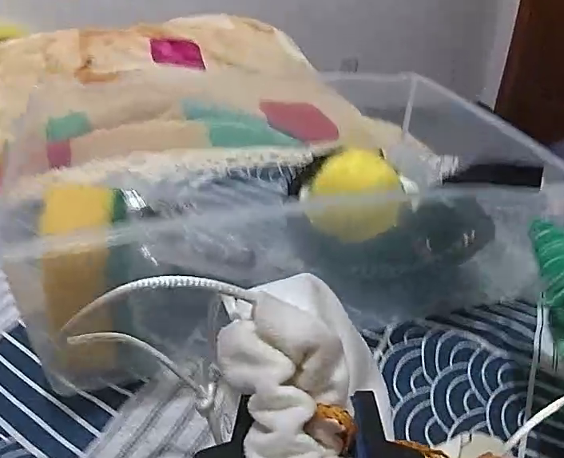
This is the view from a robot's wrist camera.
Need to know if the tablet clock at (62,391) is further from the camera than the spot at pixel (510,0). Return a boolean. not in view
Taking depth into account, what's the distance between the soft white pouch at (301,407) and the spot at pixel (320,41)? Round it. about 179 cm
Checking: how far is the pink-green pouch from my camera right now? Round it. no pink-green pouch in view
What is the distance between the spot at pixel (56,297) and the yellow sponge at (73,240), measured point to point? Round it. about 2 cm
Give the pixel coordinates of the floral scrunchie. not in frame
